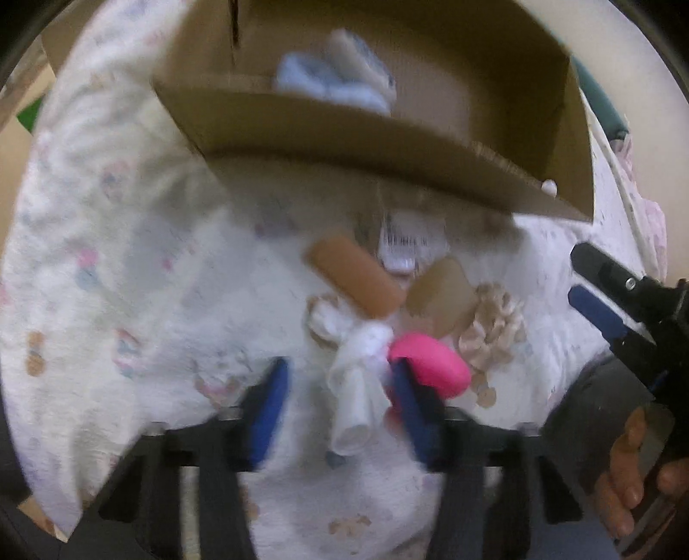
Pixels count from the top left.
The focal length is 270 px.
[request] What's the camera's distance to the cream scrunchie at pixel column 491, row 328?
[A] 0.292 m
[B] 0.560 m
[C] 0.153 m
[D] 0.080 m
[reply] C
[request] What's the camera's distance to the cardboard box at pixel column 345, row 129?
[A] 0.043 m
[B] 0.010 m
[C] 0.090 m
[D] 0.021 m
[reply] C
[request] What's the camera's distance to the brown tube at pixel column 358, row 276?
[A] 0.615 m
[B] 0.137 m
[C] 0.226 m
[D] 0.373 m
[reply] B
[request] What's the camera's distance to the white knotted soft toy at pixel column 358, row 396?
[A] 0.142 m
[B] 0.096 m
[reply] B
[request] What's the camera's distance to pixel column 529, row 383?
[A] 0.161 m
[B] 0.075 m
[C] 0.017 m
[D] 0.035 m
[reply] A
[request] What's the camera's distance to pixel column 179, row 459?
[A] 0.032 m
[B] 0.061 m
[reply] B
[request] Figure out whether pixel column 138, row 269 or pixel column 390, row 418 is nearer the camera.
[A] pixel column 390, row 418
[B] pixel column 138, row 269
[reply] B
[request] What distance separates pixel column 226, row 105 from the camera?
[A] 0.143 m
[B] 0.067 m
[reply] B
